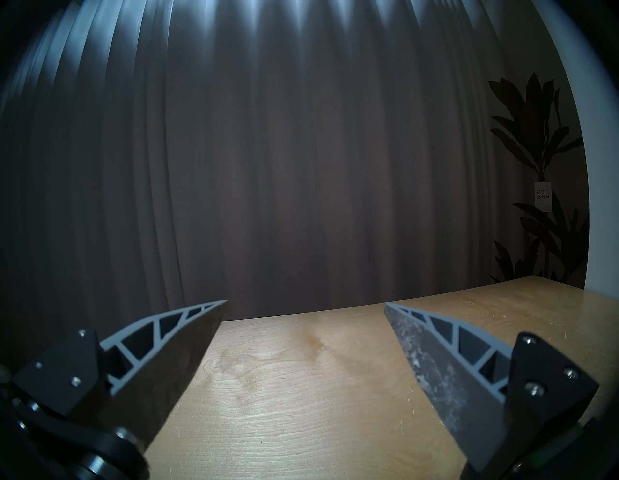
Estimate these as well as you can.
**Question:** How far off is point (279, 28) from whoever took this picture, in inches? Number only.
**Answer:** 39.2

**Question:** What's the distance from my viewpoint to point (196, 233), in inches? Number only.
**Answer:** 41.5

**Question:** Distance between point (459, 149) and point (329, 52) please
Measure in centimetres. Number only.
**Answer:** 76.7

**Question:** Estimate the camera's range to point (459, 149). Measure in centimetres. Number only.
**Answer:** 104.7

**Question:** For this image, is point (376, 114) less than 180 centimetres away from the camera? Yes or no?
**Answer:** yes

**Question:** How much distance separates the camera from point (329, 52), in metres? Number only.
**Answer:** 1.004

